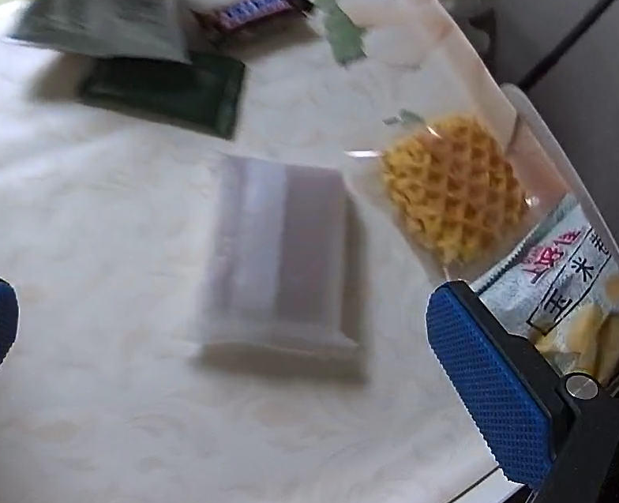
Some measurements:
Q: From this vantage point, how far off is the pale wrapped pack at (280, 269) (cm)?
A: Approximately 21.8 cm.
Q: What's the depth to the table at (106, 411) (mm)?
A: Roughly 212 mm from the viewpoint.
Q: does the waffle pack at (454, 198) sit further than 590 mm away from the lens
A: no
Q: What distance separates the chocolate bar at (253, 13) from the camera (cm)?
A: It's 28.1 cm away.
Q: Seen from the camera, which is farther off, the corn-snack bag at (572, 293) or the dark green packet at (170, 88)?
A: The dark green packet is the more distant one.
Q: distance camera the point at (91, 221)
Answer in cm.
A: 23.7 cm from the camera.
